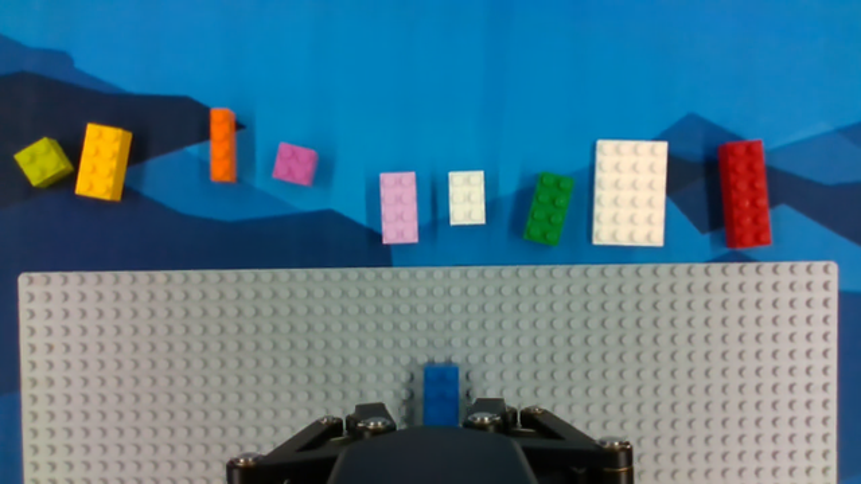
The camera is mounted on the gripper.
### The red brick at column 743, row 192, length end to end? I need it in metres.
About 0.048 m

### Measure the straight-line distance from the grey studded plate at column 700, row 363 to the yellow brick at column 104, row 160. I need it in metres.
About 0.291 m

